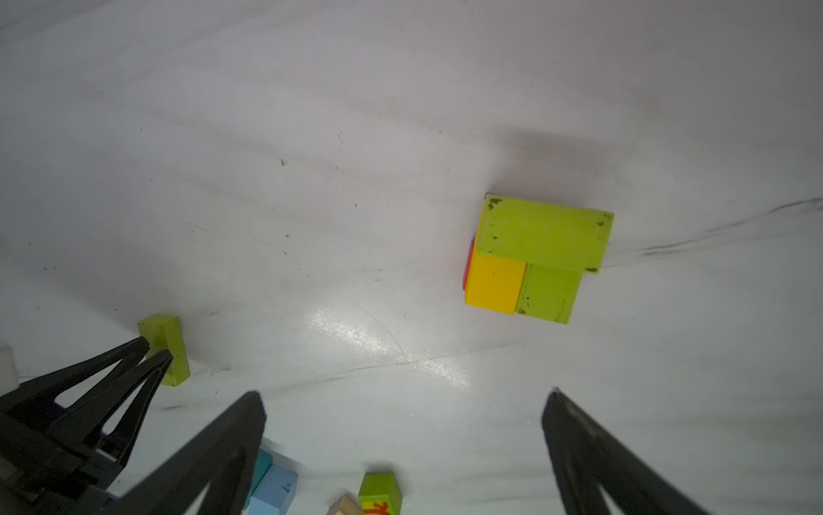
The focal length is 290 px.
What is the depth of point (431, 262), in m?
0.209
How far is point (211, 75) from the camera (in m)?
0.214
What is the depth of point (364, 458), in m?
0.258
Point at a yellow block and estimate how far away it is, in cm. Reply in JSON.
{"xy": [494, 286], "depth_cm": 17.3}
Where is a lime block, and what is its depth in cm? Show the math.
Location: (550, 292)
Edges: (521, 286), (575, 299)
Apparent span = √((575 - 521)² + (299 - 286)²) = 56 px
True span ≈ 3.1 cm
Depth = focal length · true span / apparent span = 290 · 3.1 / 56 = 16.1 cm
